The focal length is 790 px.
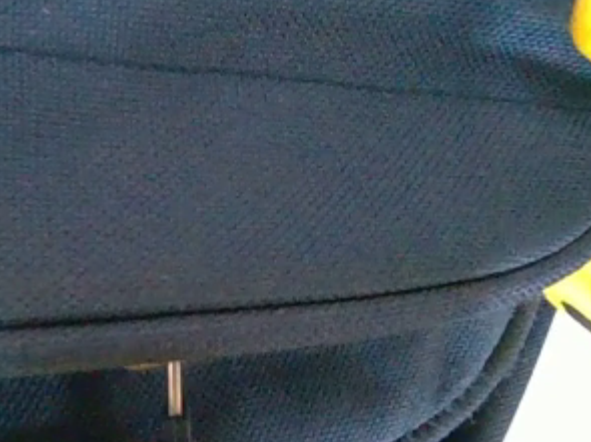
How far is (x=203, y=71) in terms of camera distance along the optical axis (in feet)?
0.310

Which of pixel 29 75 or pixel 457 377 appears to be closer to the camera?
pixel 29 75

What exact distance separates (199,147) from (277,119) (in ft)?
0.038

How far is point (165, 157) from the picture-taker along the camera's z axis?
9.0 centimetres

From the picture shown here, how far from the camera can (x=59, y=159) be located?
83 millimetres

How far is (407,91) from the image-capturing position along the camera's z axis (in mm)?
109

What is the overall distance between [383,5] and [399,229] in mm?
28

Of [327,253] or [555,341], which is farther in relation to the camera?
[555,341]

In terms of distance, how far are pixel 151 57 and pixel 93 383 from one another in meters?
0.042

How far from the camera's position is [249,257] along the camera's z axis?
9.1cm

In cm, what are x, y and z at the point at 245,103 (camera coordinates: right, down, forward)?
(-0.6, -1.4, 9.7)

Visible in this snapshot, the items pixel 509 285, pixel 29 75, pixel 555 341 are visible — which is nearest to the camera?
pixel 29 75

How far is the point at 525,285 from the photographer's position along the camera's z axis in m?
0.110

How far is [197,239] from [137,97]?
0.018 meters

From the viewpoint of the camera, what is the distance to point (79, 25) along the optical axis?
8.4 centimetres

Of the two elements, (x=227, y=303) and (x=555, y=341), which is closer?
(x=227, y=303)

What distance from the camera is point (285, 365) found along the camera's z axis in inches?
4.17

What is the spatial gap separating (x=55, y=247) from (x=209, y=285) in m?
0.018

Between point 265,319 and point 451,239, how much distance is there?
2.9 centimetres

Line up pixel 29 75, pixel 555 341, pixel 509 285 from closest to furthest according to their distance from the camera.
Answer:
pixel 29 75 → pixel 509 285 → pixel 555 341

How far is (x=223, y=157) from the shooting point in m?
0.094

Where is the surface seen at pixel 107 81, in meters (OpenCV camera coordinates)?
(-0.021, -0.016, 0.087)

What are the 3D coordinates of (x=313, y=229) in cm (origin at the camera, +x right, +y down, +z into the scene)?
(0.2, 0.1, 9.7)
